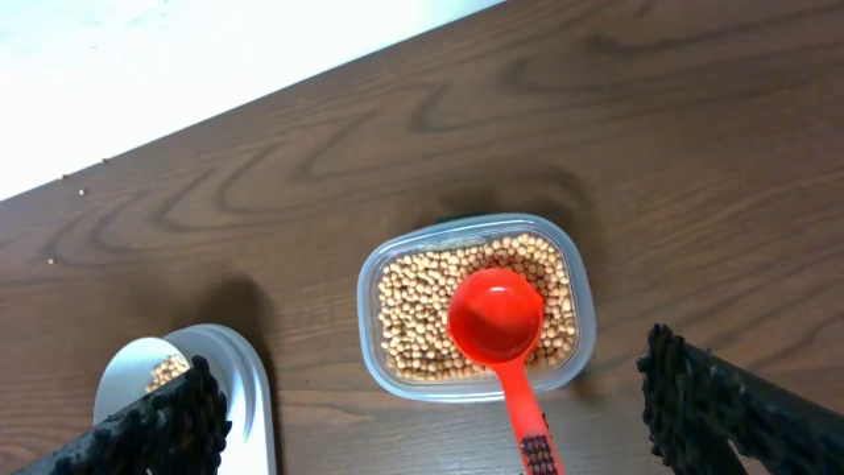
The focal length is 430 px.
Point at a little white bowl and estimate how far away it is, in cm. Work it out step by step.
Pixel: (127, 376)
Edges: (94, 411), (164, 341)
Size in the image = sqrt((164 - 94)**2 + (411 - 341)**2) = 99 px
Physical size ~ 8.8 cm
Distance from the camera = focal length * physical size / size in the image = 430 * 8.8 / 99 = 38.2 cm
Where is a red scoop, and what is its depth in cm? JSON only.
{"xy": [496, 302], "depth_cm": 30.2}
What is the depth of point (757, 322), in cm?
29.5
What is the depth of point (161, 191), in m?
0.510
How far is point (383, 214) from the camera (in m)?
0.406
